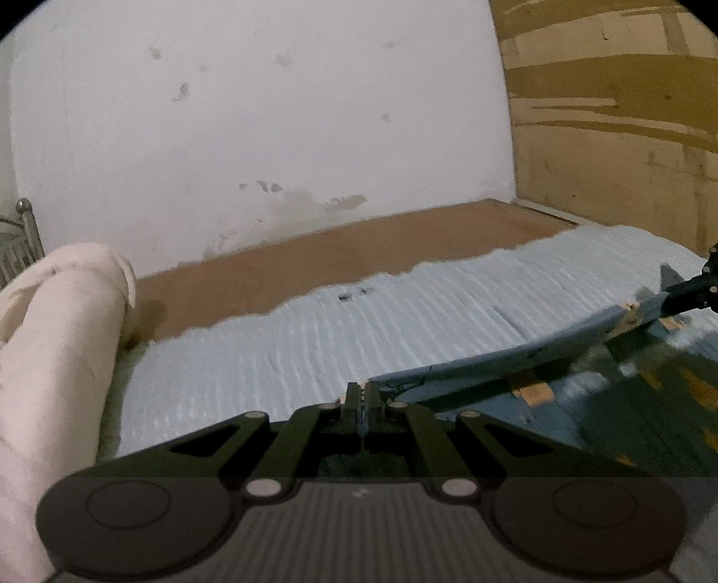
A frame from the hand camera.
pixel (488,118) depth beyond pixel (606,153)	17 in.
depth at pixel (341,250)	40 in.
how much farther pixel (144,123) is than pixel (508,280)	17 in.
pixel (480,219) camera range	44 in.
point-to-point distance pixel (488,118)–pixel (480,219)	23 in.
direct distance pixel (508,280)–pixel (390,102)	40 in.
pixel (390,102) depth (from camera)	46 in.
